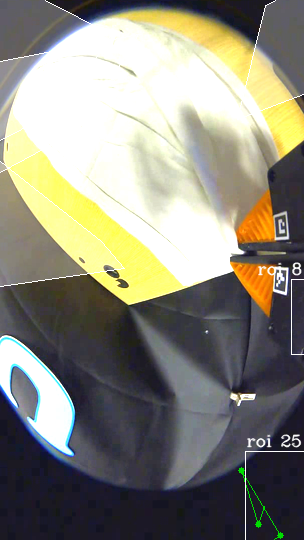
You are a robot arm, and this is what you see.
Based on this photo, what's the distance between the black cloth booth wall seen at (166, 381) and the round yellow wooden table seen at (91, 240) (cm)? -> about 49.9 cm
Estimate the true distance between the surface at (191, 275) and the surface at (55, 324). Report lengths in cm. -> about 40.5 cm
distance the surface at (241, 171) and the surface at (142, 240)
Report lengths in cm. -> about 20.2 cm
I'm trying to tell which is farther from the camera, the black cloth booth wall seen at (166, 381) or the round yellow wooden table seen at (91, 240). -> the black cloth booth wall
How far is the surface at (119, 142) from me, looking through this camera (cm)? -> about 14.9 cm
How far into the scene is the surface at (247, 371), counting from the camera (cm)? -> about 37.4 cm
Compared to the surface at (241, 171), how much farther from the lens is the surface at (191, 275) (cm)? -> about 17.2 cm
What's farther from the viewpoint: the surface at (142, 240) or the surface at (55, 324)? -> the surface at (55, 324)
